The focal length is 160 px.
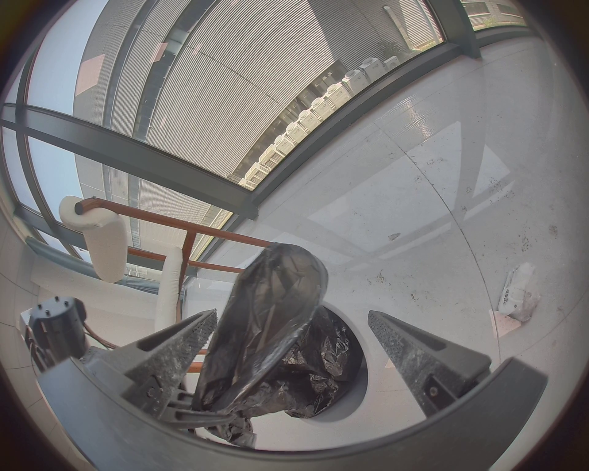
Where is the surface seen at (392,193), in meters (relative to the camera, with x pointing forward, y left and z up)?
(0.429, -0.304, 0.132)

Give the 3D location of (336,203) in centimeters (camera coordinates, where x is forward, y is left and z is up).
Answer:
(57.1, -15.9, 12.4)

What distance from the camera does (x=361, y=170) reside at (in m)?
0.52

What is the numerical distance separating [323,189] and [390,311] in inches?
19.56

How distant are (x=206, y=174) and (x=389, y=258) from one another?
899 millimetres

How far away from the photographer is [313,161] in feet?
2.37

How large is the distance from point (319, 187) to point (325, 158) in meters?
0.15

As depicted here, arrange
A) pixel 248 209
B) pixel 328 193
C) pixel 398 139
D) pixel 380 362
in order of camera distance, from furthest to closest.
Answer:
1. pixel 248 209
2. pixel 328 193
3. pixel 398 139
4. pixel 380 362

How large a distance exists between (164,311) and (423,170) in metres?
0.76

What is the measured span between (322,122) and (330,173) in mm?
270

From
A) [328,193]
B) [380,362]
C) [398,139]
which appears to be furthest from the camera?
[328,193]

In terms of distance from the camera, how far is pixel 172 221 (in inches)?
15.03

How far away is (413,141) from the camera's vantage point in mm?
385

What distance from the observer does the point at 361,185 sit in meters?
0.51

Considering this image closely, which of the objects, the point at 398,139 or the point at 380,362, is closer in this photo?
the point at 380,362

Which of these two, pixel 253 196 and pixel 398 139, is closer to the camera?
pixel 398 139

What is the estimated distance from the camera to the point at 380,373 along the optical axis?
293 millimetres

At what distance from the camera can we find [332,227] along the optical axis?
556 mm

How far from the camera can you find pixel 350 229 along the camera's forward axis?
502 mm

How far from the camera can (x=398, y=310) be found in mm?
331

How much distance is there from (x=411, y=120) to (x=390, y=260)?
0.48 metres

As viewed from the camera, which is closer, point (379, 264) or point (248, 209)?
point (379, 264)

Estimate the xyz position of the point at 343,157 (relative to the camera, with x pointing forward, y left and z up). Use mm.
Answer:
(594, -206, 326)
